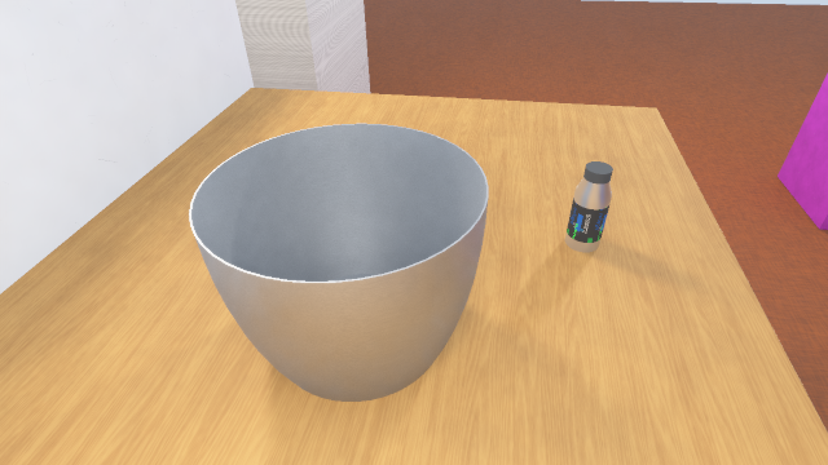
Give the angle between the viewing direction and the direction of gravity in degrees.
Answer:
Approx. 53°
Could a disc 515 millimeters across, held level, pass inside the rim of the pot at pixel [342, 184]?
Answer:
Nope
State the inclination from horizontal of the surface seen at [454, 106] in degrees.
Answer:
Approx. 0°
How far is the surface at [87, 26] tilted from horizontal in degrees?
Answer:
Approx. 90°
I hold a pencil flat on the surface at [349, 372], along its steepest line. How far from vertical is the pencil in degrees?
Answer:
Approx. 13°
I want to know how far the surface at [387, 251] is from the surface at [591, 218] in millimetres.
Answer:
Approx. 244 millimeters
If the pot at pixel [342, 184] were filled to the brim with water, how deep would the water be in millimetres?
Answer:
Approx. 176 millimeters
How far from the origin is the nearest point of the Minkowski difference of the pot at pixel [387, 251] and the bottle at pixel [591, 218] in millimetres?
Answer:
Approx. 171 millimeters
